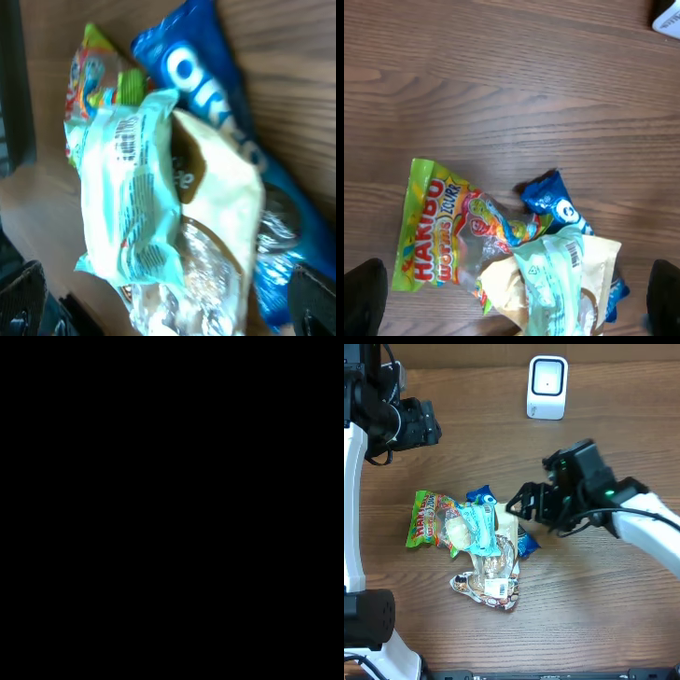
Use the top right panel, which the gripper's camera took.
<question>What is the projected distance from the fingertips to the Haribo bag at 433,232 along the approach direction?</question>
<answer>around 18.4 centimeters</answer>
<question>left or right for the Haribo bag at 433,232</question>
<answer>left</answer>
